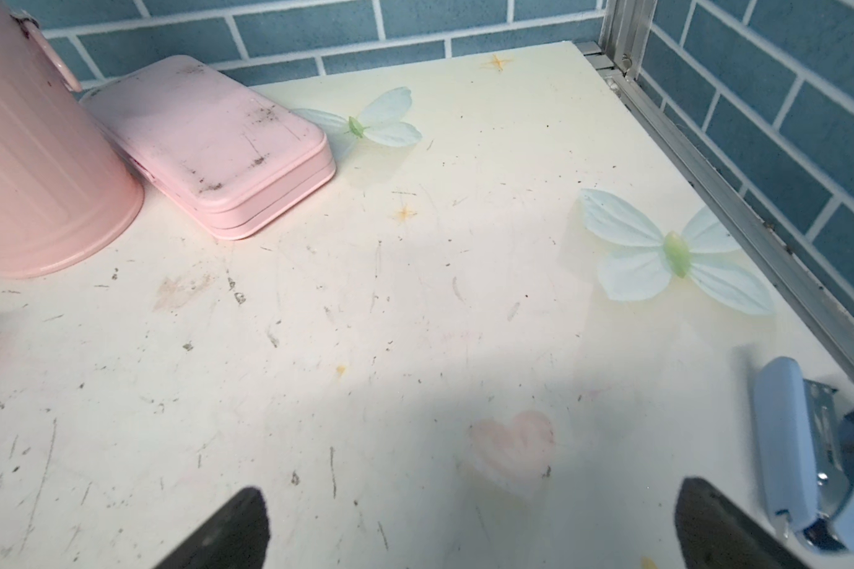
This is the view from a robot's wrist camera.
[request] The pink box at x=218, y=145 sits on which side of the fingers, left or right?
[reply] left
[request] In the gripper's own coordinates, how far up or down is the pink box at x=218, y=145 from its approach axis?
[reply] 0.032 metres up
[request] Robot self-check: advance 0.1 metres in gripper direction; still short of the pink box at x=218, y=145? (yes/no)
[reply] yes
